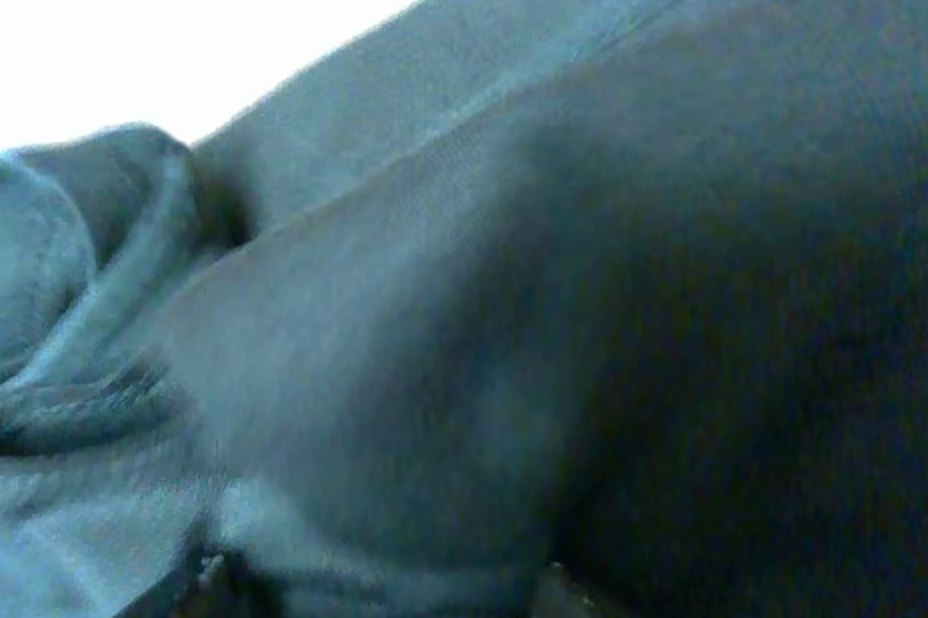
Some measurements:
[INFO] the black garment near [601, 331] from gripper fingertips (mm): 49
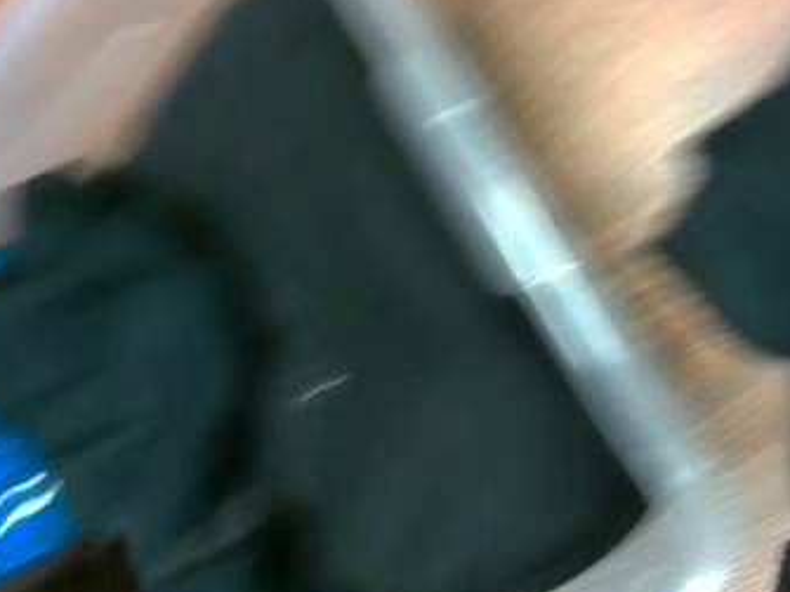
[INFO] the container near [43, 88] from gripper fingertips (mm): 280
